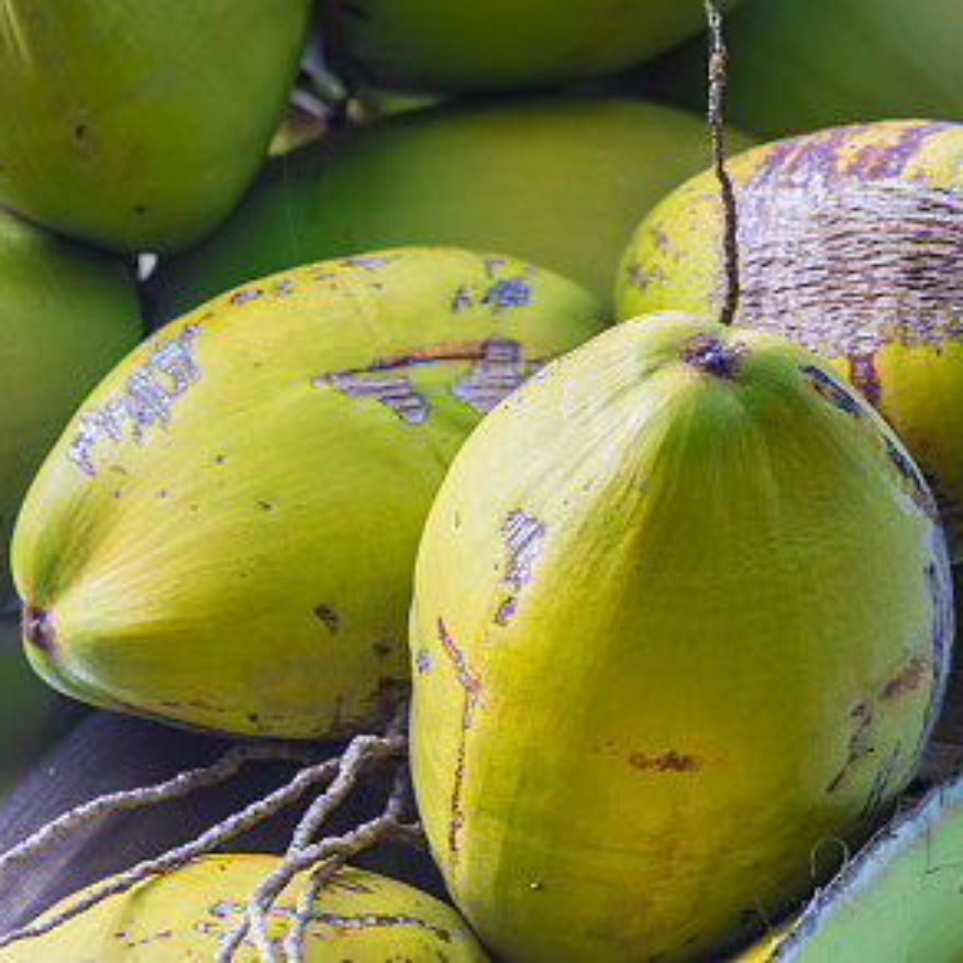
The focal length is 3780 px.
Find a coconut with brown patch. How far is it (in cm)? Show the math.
Location: (667, 641)
Opposite edges: (562, 958), (773, 338)
Apparent size = √((773 − 562)² + (958 − 338)²) = 655 px
True size ≈ 21.2 cm
Distance = focal length × true size / apparent size = 3780 × 21.2 / 655 = 122.3 cm
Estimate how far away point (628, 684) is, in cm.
120.8
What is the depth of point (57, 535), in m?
1.312
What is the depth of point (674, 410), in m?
1.201
